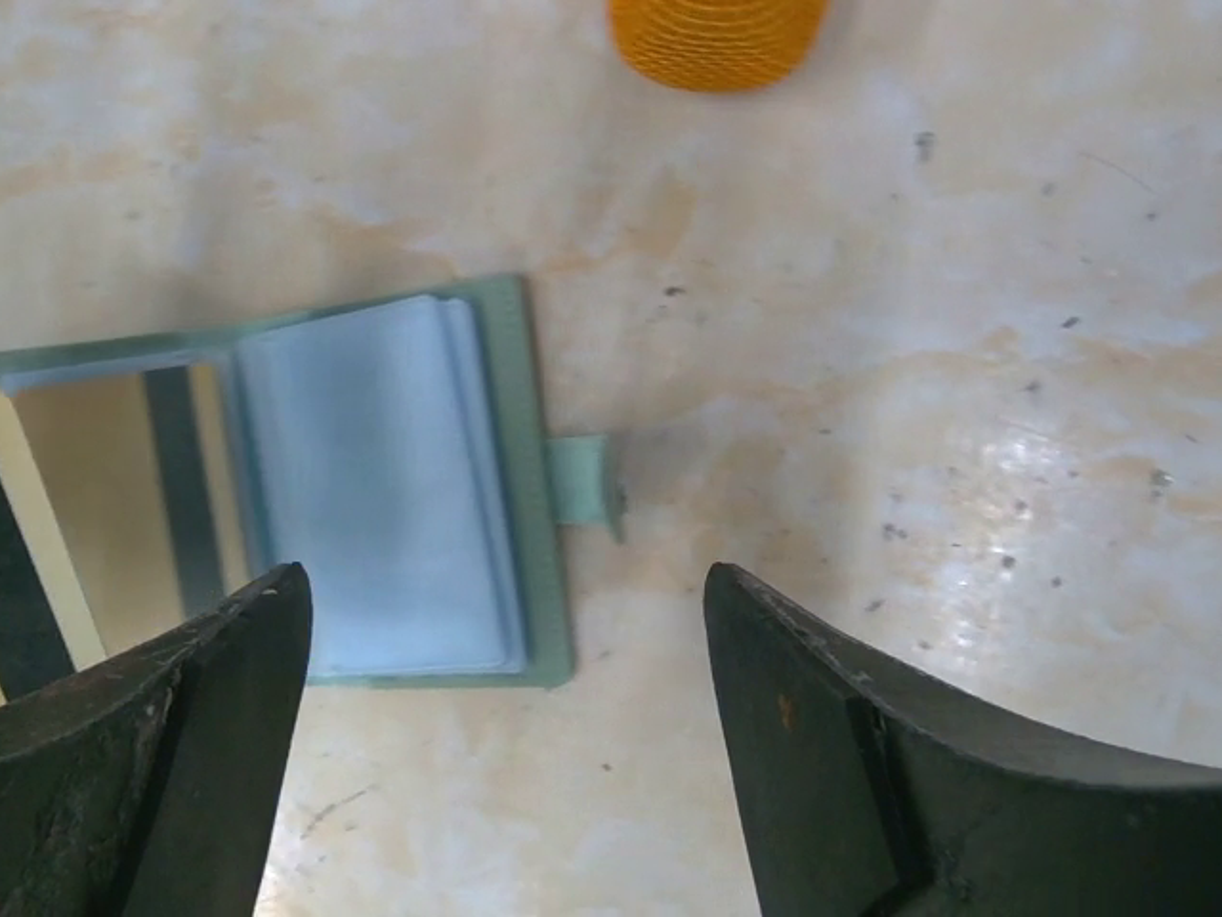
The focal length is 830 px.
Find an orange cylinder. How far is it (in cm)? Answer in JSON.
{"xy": [705, 46], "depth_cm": 15.5}
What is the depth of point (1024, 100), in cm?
16.6
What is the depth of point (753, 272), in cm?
18.7
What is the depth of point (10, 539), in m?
0.134
